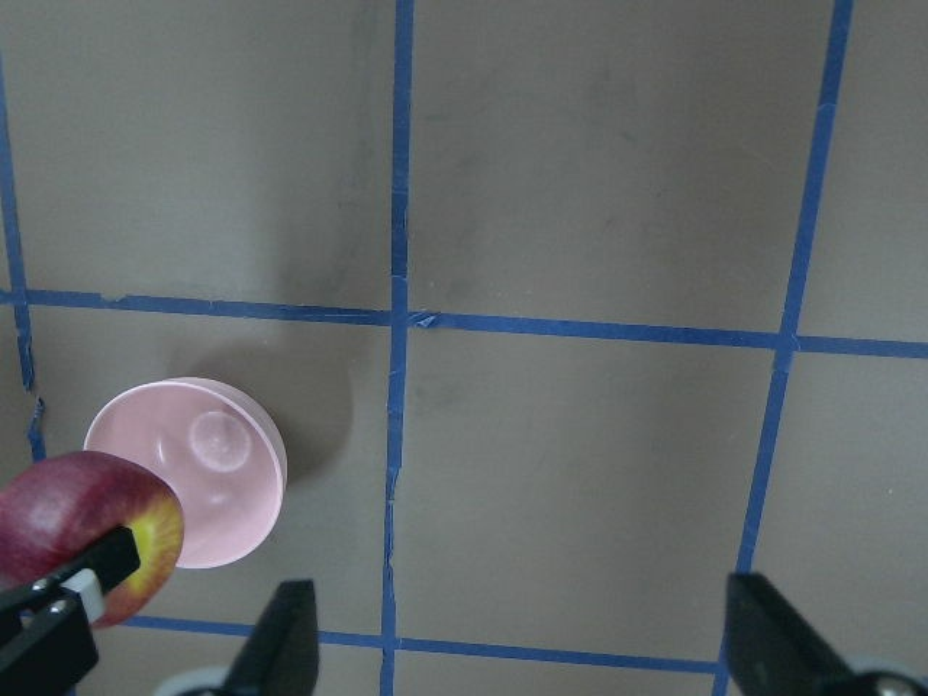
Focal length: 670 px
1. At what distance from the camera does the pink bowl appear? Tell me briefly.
Its depth is about 44.9 centimeters.
